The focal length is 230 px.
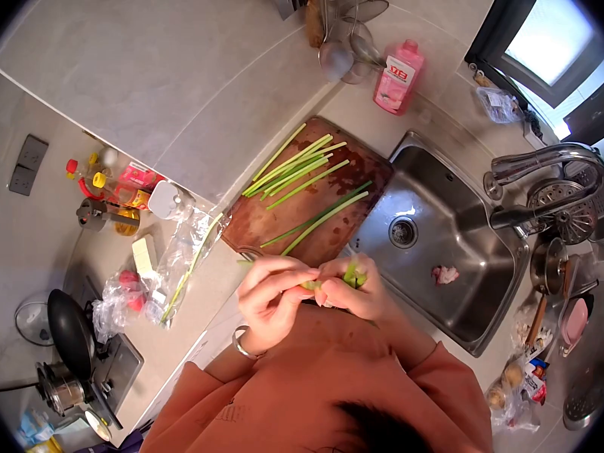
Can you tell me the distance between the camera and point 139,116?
0.205m

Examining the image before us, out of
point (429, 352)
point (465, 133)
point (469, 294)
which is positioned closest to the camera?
point (429, 352)

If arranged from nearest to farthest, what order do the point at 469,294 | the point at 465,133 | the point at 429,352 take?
the point at 429,352 → the point at 465,133 → the point at 469,294

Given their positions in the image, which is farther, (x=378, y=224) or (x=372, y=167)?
(x=378, y=224)

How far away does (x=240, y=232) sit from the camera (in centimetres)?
52.9

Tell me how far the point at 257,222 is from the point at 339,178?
0.710ft

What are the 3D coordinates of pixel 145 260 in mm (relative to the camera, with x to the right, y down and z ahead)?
(-428, 93, 525)

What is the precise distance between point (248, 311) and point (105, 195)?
56.7cm

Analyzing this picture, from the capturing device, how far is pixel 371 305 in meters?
0.220

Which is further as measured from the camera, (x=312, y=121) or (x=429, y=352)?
(x=312, y=121)

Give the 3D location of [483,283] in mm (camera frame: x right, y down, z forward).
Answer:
(709, 218, 674)

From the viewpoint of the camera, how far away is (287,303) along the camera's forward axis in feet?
0.690

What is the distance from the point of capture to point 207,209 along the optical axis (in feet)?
1.640

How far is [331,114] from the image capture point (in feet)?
1.924

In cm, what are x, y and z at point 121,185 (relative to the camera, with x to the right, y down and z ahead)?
(-46.6, -10.8, 45.9)

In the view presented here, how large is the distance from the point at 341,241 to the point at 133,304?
58.6 centimetres

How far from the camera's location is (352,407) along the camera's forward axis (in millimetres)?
186

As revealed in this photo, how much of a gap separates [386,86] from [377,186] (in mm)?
275

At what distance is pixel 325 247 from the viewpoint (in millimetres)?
513

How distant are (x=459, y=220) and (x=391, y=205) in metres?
0.275

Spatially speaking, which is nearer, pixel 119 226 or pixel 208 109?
pixel 208 109

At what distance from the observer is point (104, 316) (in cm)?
46.0

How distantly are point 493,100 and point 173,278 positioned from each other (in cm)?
91.5
